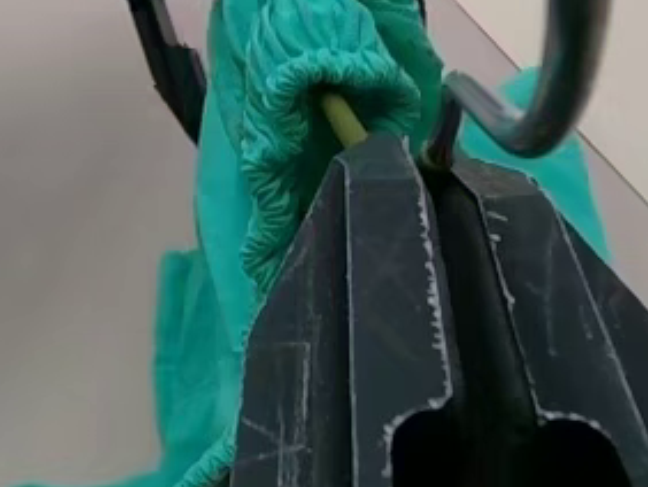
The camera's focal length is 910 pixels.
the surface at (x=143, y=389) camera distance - 323 mm.
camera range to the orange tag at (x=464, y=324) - Not in this picture.
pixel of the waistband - (x=311, y=17)
